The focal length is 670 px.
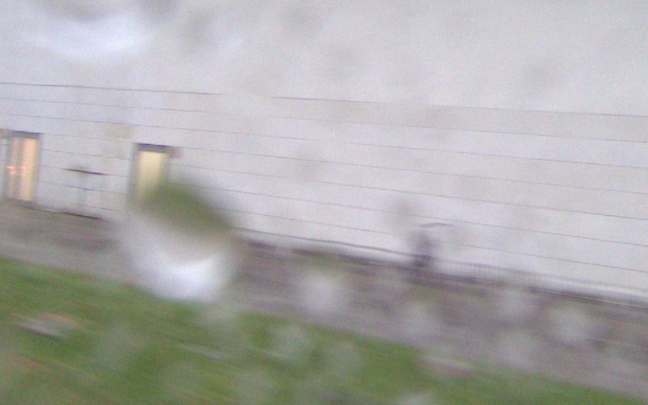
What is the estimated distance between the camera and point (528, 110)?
13.1 metres

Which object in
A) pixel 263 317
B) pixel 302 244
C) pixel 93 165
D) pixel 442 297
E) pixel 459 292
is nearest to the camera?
pixel 263 317

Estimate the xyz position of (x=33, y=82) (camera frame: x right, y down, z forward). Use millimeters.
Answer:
(-8590, -3455, 21845)

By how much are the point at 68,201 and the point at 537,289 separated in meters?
14.0

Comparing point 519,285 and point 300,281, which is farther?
point 519,285

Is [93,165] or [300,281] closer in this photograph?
[300,281]

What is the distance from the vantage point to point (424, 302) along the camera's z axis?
10240mm

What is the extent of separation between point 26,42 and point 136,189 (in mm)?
6599

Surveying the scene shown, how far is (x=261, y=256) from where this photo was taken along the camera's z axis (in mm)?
14845

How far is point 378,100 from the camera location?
49.6 ft

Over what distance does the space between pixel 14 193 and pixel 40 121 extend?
2.34 meters

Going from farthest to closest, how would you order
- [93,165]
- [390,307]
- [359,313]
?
[93,165] → [390,307] → [359,313]

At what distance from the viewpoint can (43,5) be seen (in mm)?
21787

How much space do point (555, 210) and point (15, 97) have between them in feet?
56.1

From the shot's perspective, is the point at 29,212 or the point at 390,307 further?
the point at 29,212

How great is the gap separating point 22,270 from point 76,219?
39.9 ft

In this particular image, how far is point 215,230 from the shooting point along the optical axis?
17.3m

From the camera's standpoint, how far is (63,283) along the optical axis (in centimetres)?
796

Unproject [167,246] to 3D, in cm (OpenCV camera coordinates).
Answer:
(-324, 91, 1486)

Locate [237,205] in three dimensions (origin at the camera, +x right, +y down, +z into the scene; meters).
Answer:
(-2.09, 0.09, 17.20)

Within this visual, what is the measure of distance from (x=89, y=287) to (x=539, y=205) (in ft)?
27.9

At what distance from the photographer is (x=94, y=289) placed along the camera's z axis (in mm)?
7750

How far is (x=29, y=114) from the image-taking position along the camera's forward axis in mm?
21928
